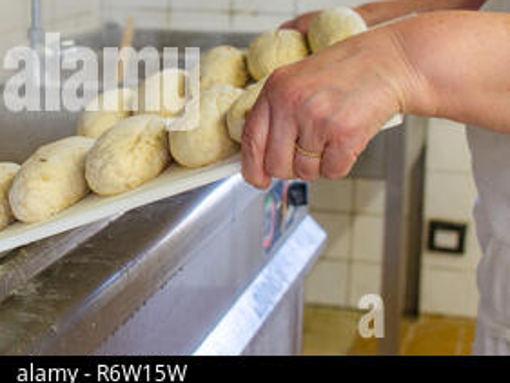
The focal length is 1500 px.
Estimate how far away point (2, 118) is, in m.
2.035
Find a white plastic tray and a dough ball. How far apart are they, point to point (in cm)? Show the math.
White plastic tray: at (58, 222), depth ≈ 133.7 cm
Dough ball: at (51, 180), depth ≈ 137.3 cm
Gap across the image ≈ 3.6 cm
Depth gap = 137.3 − 133.7 = 3.6 cm
Straight-line distance = √(gap across the image² + depth gap²) = √(3.6² + 3.6²) = 5.1 cm
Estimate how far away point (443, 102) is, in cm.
134.8
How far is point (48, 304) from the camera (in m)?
1.295
